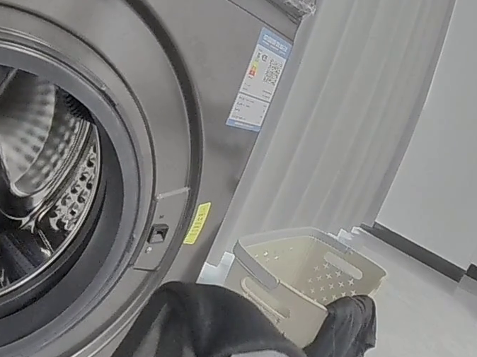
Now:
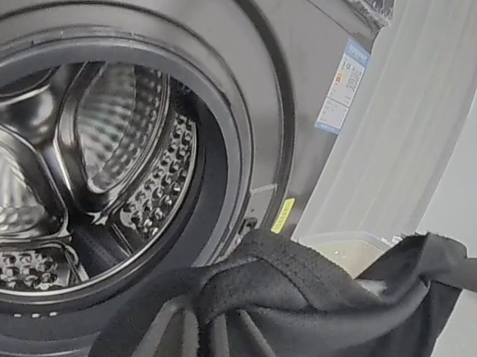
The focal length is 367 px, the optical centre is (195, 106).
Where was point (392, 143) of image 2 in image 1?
[345, 136]
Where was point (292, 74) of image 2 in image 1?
[192, 68]
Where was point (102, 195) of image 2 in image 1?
[26, 199]
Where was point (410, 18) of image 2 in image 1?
[362, 7]
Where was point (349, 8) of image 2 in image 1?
out of view
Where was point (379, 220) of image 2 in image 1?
[335, 213]
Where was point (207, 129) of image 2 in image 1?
[101, 130]
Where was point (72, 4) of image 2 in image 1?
out of view
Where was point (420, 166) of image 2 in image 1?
[375, 157]
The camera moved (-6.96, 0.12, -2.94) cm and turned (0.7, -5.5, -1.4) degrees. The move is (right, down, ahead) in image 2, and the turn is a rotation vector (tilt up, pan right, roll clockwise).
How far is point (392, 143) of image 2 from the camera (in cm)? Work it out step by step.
Same point in image 1: (345, 136)
Lens distortion: too large to triangulate
Estimated depth ≈ 152.5 cm
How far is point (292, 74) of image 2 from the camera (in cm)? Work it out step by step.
Same point in image 1: (192, 68)
Lens distortion: small
Corrected for the turn = (192, 68) rotated by (-0.7, 5.5, 1.4) degrees = (228, 73)
Shift in x = 228 - 292 = -64 px
Pixels from centre = 228 - 195 = 33 px
Depth = (focal length · move right - pixels from centre · move ahead) / shift = (367 · (-6.96) - 33 · (-2.94)) / (-64) = (-2554.32 - (-97.02)) / (-64) = -2457.3 / (-64) = 38.4 cm
